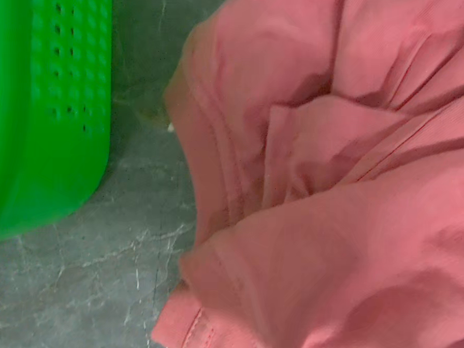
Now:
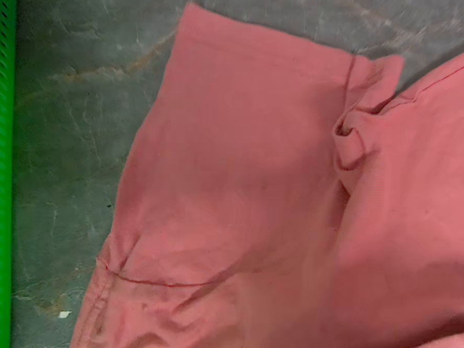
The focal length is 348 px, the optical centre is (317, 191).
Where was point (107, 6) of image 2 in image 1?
out of view
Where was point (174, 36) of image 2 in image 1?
out of view
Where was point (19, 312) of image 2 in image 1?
[118, 118]
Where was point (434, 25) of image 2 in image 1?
out of view
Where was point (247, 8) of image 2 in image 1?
out of view
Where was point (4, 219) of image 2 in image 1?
out of view
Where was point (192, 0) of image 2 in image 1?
out of view
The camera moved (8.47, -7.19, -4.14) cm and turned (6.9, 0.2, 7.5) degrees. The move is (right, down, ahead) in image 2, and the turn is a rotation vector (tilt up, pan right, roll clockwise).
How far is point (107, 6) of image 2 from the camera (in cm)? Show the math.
Match in image 1: out of view, so can't triangulate
Depth ~ 26.2 cm
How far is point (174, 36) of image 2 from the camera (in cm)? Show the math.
Match in image 1: out of view, so can't triangulate
Depth ~ 25.3 cm
